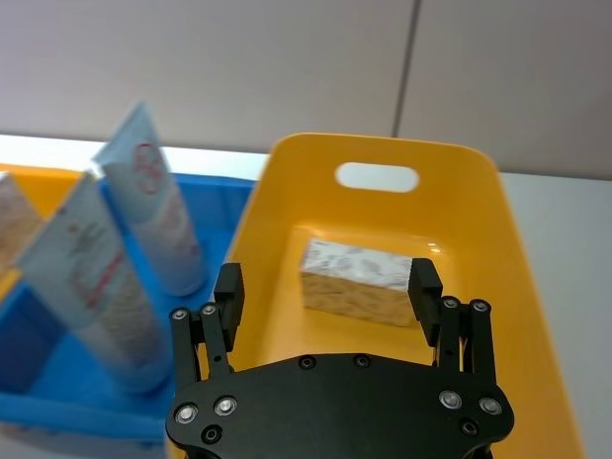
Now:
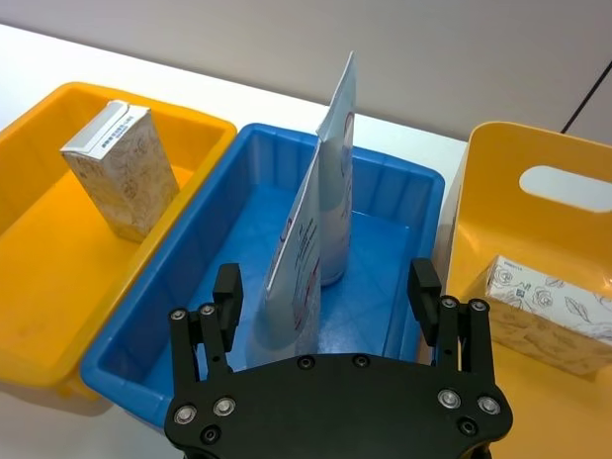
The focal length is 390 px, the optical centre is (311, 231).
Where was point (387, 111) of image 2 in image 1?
[251, 145]
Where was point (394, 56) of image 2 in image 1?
[240, 99]
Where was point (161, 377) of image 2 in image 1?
[38, 396]
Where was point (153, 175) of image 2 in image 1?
[23, 227]
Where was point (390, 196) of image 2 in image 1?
[237, 211]
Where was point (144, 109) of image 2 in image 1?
[2, 173]
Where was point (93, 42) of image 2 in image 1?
out of view
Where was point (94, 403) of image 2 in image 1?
out of view
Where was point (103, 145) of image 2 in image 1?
out of view
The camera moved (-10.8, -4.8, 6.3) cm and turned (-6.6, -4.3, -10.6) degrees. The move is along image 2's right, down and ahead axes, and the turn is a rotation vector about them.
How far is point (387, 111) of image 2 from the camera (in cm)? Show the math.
In image 1: (251, 145)
Lens distortion: small
With the camera's turn undone = (251, 145) rotated by (6.6, 4.3, 10.6) degrees = (300, 90)
Parallax in x = 300 − 387 = -87 px
Pixels from centre = 300 − 311 = -11 px
Depth = (focal length × move right − pixels from centre × move ahead) / parallax = (390 × (-10.8) − (-11) × 6.3) / (-87) = (-4212 − (-69.3)) / (-87) = -4142.7 / (-87) = 47.6 cm
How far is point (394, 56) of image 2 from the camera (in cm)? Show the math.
In image 1: (240, 99)
Lens distortion: small
With the camera's turn undone = (240, 99) rotated by (6.6, 4.3, 10.6) degrees = (298, 40)
Parallax in x = 298 − 394 = -96 px
Pixels from centre = 298 − 311 = -13 px
Depth = (focal length × move right − pixels from centre × move ahead) / parallax = (390 × (-10.8) − (-13) × 6.3) / (-96) = (-4212 − (-81.9)) / (-96) = -4130.1 / (-96) = 43.0 cm
